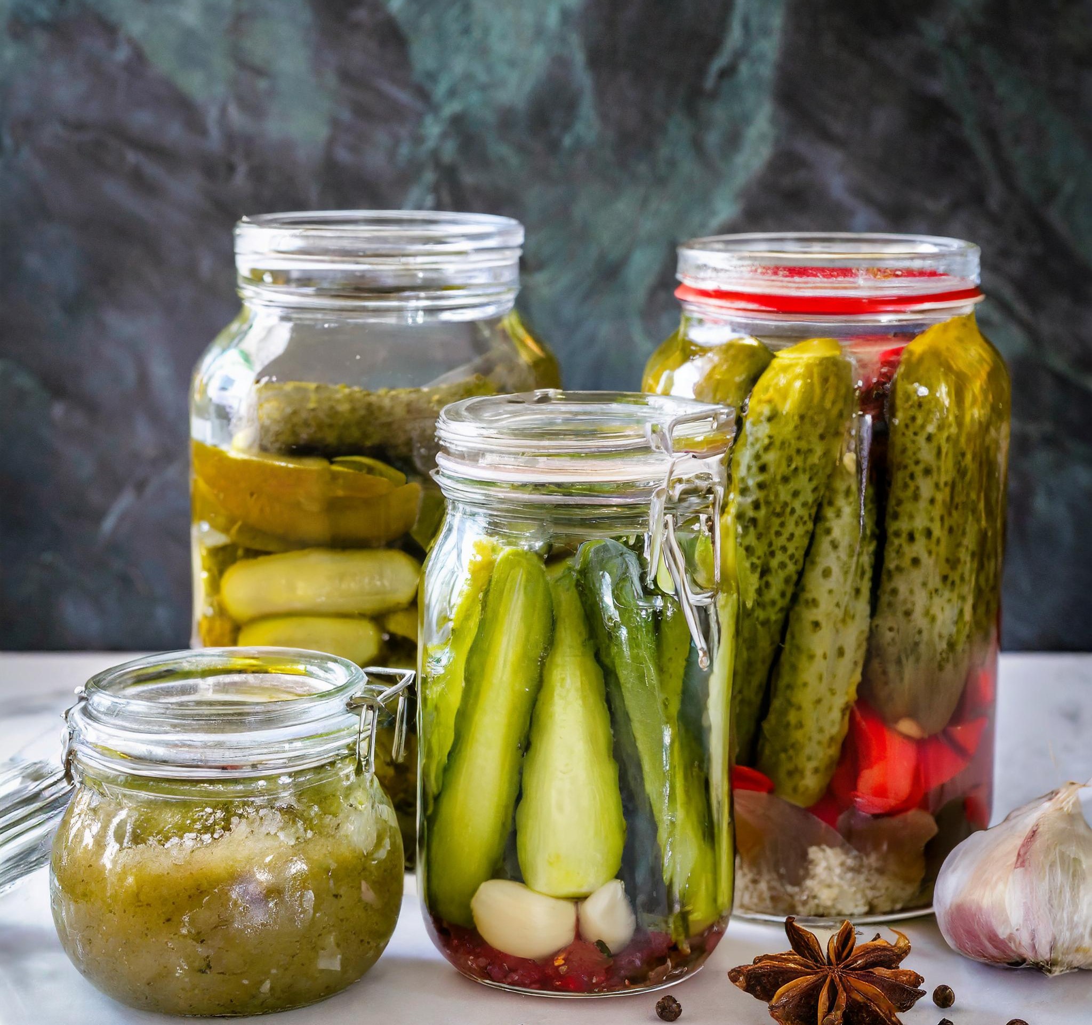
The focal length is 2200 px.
Query: Estimate how far from the lens the pickled cucumber seen at (x=779, y=503) is. I need it in millimeters. Digits only.
Result: 535
Query: How far back from the lens is the sliced pickle seen at (x=307, y=498) (millimeters)? Digits only.
Result: 560
Query: If I'm looking through this camera, how far away is the star anise (millimeters)? Digits only.
Result: 498
Query: Camera distance of the point at (x=853, y=320) (millimeters)? Digits only.
Result: 543
Query: How far is the glass jar seen at (x=852, y=551) from me, looking through this camera (millimeters)? Digits only.
Result: 537
Query: Please tell me the depth of the wire bail clasp seen at (x=667, y=520) as seen from the camera. I need it in millimeters. Digits only.
Result: 497
Query: Give the depth of the point at (x=198, y=816) relative to the camera. I need it in millimeters. Digits only.
Result: 487
Query: What's the length of the vector from the sliced pickle seen at (x=307, y=498) to the wire bail clasp seen at (x=667, y=520) (millimeters)? Digits only.
Result: 109
